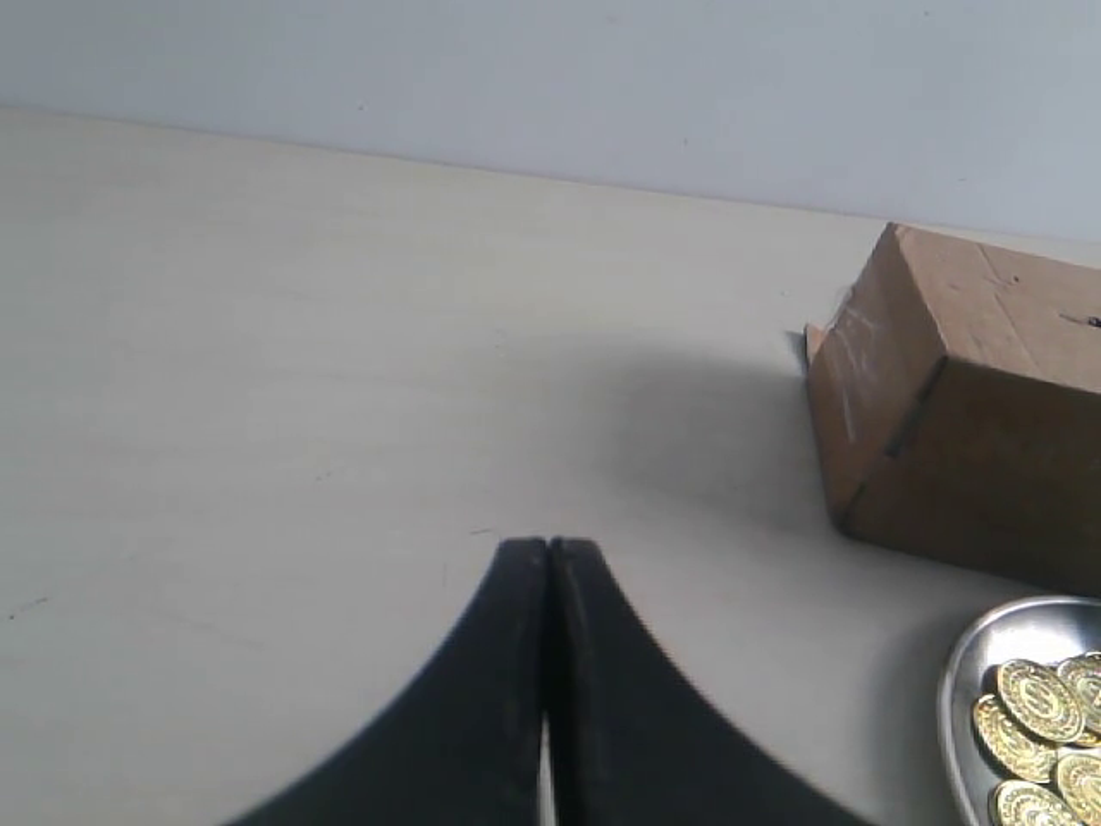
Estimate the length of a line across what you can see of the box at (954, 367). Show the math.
True span ~ 16.0 cm
Edges: (954, 238), (954, 561)
Span in pixels = 561 - 238 = 323 px
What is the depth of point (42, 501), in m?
0.34
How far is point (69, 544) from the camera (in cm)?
32.3
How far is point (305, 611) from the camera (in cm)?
31.6
